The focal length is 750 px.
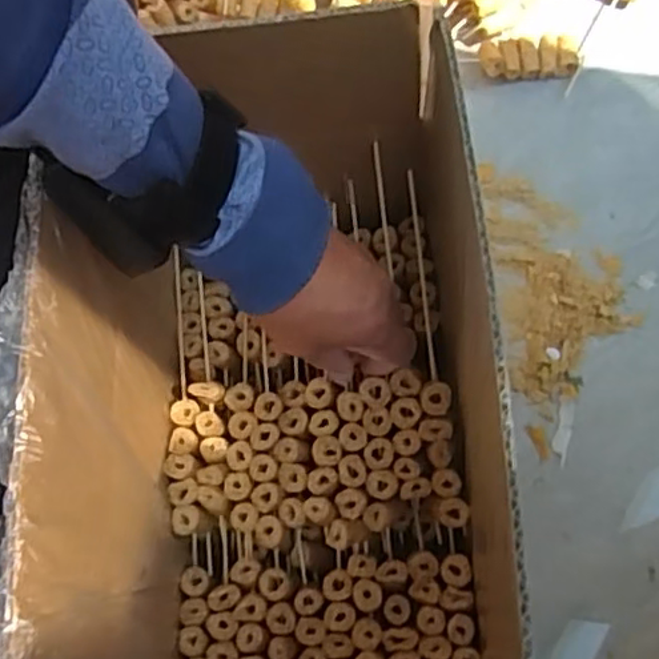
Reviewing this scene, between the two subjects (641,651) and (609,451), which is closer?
(641,651)

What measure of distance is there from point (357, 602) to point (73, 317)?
0.247m

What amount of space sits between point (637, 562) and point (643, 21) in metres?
0.517

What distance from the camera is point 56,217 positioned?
0.371 m

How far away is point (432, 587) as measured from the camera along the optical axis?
46.9 centimetres

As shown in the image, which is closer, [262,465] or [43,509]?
[43,509]

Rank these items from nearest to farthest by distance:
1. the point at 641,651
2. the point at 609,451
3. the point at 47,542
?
the point at 47,542 → the point at 641,651 → the point at 609,451

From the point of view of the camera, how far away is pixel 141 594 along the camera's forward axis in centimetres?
39.4

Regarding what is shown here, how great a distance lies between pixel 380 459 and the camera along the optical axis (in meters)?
0.469

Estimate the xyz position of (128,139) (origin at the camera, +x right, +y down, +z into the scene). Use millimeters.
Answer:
(-83, -78, 311)

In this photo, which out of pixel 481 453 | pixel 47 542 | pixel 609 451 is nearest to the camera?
pixel 47 542

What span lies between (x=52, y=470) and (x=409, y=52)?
284mm

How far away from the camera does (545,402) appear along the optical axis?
629 millimetres

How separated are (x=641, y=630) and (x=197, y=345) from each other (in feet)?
1.307

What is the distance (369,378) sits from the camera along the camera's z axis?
1.550 ft

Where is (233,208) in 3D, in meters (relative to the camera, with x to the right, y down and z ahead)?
(-0.044, -0.054, 0.343)

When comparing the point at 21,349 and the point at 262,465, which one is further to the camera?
the point at 262,465

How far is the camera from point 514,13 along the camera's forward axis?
0.764m

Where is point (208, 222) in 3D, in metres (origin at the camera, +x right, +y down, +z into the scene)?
(-0.056, -0.048, 0.345)

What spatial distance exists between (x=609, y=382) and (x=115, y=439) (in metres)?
0.418

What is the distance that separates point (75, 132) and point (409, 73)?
0.673 feet

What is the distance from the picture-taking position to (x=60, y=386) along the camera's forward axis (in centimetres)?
35.1

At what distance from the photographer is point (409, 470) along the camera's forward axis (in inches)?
18.38
